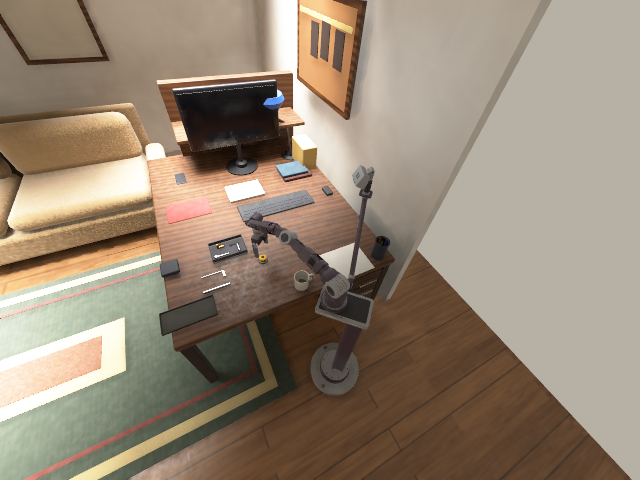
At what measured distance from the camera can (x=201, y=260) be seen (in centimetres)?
165.9

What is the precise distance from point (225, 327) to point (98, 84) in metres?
3.23

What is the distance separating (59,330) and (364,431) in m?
2.39

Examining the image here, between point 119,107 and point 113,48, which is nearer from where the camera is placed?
point 119,107

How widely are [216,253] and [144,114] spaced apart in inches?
105.56

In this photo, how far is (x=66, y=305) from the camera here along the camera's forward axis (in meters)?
2.15

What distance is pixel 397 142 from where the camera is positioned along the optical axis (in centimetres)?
164.5

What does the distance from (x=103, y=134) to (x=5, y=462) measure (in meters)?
2.47

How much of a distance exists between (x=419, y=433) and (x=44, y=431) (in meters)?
2.37

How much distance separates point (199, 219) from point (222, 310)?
0.78m

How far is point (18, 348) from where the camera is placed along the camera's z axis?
1.91 meters

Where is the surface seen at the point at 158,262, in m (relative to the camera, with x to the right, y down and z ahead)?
(-1.537, 0.214, 2.482)

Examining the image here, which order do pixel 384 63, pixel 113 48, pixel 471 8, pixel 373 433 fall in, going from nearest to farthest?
pixel 471 8, pixel 384 63, pixel 373 433, pixel 113 48

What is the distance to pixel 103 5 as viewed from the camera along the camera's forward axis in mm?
2477

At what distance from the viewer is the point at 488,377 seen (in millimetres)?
2011

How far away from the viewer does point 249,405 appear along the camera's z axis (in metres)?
1.77

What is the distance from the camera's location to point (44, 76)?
103.14 inches

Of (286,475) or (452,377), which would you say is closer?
(286,475)

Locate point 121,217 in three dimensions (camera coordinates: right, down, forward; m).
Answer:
(-1.825, -0.207, 2.398)

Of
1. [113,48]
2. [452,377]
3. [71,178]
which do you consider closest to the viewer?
[452,377]

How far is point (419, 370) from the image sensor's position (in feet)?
6.60

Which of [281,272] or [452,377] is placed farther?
[452,377]

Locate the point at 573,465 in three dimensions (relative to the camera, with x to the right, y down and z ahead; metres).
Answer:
(1.640, 1.459, 1.687)
